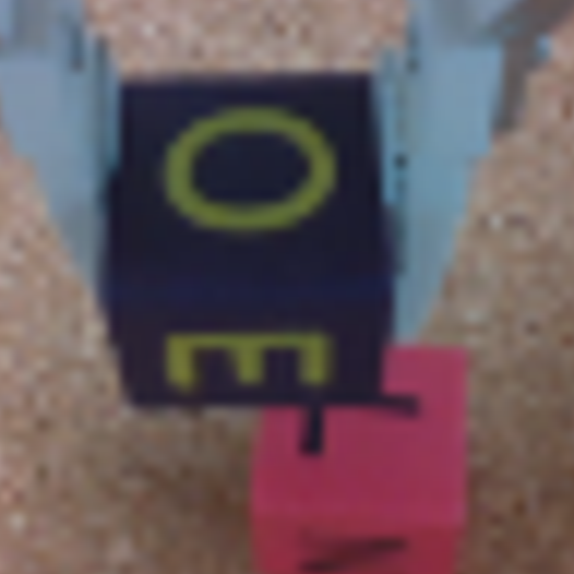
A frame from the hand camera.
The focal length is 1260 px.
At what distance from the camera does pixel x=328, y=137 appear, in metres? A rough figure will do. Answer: around 0.17m
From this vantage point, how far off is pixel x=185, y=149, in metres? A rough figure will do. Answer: around 0.17m
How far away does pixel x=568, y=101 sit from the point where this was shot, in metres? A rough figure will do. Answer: around 0.29m
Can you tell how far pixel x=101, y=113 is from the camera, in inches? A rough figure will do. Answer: around 6in
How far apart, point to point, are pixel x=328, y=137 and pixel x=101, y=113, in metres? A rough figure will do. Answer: around 0.03m
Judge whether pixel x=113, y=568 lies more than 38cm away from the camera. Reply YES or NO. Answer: NO
